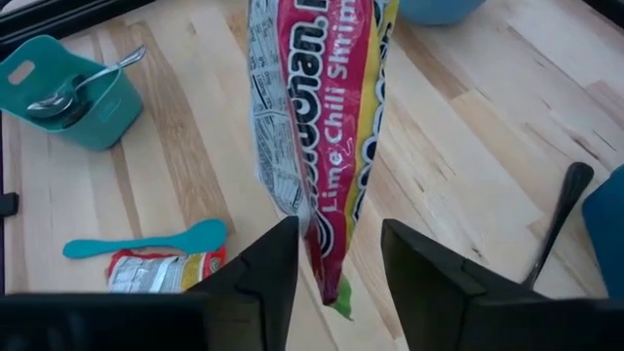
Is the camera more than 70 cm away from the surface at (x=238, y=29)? no
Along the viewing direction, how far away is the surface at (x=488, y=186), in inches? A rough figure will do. 12 in or so.
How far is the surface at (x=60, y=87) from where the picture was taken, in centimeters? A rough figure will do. It's about 42 cm away.
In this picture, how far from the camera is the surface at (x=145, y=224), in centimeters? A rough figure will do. Its depth is about 33 cm.
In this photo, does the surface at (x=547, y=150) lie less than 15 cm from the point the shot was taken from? no
